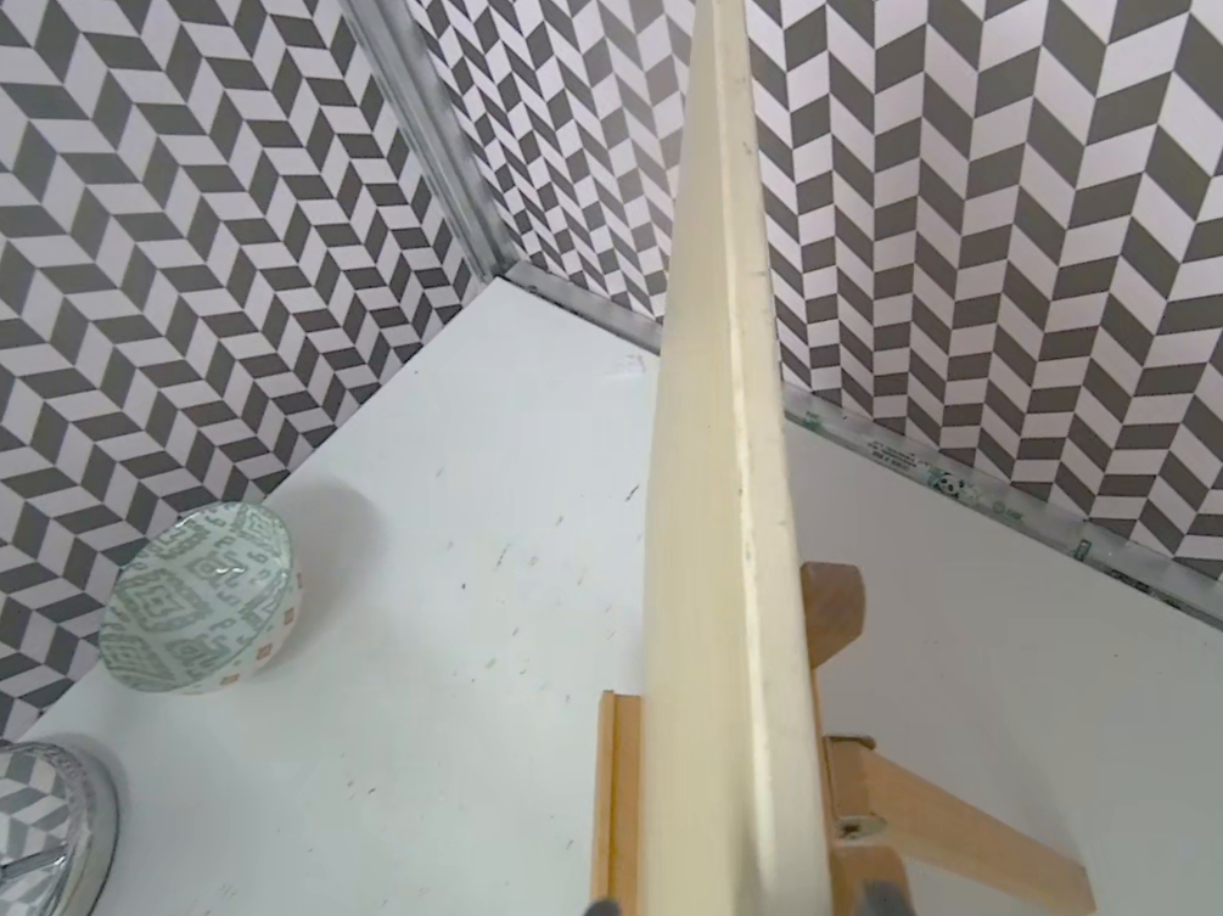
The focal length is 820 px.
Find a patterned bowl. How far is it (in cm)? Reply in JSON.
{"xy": [206, 595], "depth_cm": 51.8}
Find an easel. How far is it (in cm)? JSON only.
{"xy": [895, 818], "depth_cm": 23.8}
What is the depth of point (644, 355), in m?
0.621
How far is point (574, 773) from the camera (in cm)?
44.6
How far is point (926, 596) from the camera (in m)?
0.468
